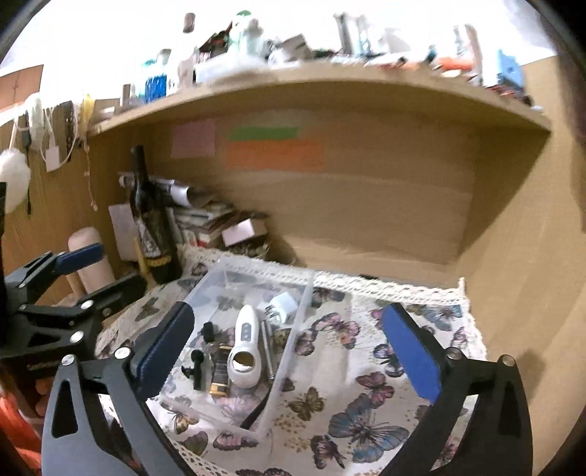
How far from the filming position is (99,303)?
0.09 metres

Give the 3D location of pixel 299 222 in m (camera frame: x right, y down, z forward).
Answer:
(0.025, -0.044, 0.481)

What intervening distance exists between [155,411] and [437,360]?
1.001 feet

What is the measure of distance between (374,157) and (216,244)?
361 mm

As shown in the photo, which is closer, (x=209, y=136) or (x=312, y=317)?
(x=312, y=317)

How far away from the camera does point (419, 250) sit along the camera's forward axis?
1.359 feet

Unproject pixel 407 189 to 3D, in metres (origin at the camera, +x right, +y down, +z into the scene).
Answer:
(0.227, -0.101, 0.375)

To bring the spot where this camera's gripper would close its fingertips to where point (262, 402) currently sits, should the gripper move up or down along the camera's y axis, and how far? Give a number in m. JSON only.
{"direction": "down", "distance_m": 0.154}

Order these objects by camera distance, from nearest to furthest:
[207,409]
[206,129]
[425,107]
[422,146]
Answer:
[207,409]
[425,107]
[422,146]
[206,129]

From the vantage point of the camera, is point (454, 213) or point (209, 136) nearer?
point (454, 213)

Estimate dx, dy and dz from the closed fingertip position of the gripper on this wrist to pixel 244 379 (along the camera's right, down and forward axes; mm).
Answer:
(-51, 121, 93)

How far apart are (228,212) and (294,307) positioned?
27.2 centimetres

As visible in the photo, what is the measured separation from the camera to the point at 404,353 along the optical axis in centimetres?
8.0

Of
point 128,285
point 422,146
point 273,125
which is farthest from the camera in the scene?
point 273,125

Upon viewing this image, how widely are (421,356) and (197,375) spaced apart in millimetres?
275

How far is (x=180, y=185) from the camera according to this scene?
40.1 cm

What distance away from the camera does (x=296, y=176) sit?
43.9 centimetres

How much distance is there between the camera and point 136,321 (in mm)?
321

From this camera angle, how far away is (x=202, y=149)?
0.47 meters

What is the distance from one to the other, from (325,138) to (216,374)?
423 millimetres

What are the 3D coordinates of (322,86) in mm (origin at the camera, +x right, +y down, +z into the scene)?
(37, -165, 195)

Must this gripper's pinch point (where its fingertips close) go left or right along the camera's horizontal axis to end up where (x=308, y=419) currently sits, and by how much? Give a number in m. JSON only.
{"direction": "right", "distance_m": 0.023}

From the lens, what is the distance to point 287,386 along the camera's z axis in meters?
0.24

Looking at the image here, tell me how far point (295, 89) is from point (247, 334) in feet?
1.05

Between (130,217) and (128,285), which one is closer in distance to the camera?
(128,285)

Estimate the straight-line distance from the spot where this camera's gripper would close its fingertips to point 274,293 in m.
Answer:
0.28

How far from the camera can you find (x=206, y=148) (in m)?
0.47
